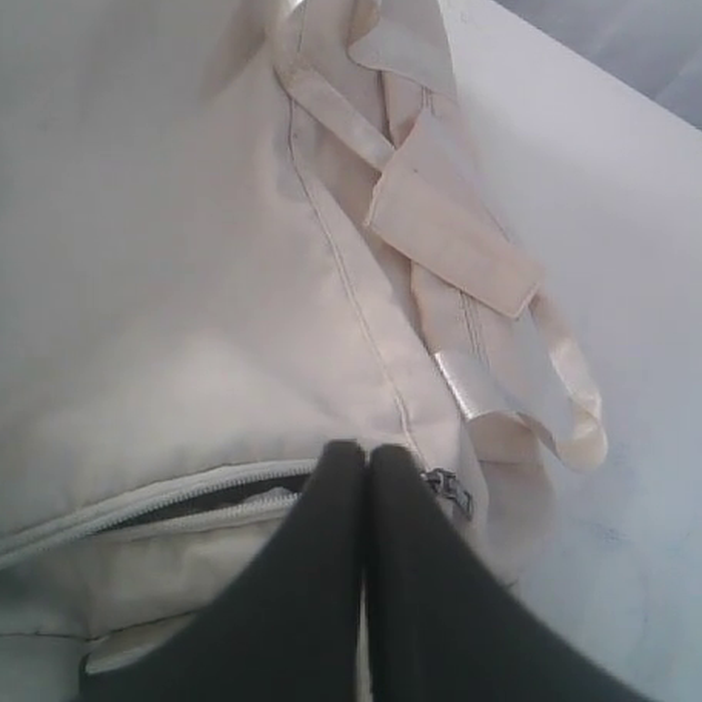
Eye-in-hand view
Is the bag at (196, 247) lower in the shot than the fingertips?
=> No.
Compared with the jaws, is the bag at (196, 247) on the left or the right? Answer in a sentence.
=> To bring the tool in line with the bag at (196, 247), nudge it left.
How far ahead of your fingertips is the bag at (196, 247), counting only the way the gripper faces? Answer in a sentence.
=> Counting only the direction the gripper points, the bag at (196, 247) is ahead of the jaw tips by 23.9cm.
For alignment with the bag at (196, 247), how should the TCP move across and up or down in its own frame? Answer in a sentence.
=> The alignment correction needed for the bag at (196, 247) in the gripper's frame is 7.6cm to the left and 2.8cm down.
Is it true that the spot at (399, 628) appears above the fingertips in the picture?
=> No.
